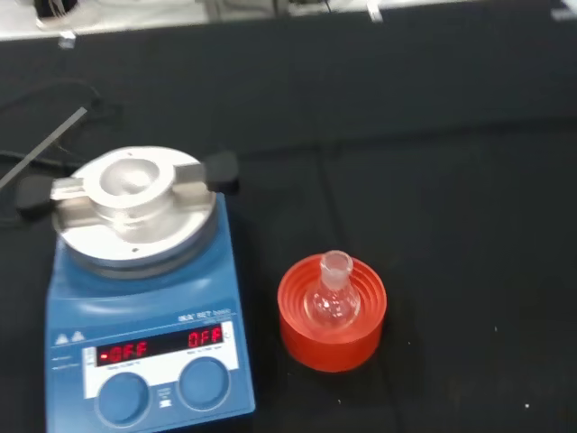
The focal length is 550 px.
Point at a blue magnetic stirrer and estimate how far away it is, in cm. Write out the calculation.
Position in the image: (143, 298)
Edges: (47, 296), (236, 282)
Apparent span = sqrt((236 - 47)^2 + (296 - 282)^2) = 190 px
Actual span ≈ 15.8 cm
Depth = focal length * actual span / apparent span = 550 * 15.8 / 190 = 45.7 cm
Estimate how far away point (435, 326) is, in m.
0.52
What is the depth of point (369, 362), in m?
0.49
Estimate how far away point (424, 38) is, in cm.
87.3
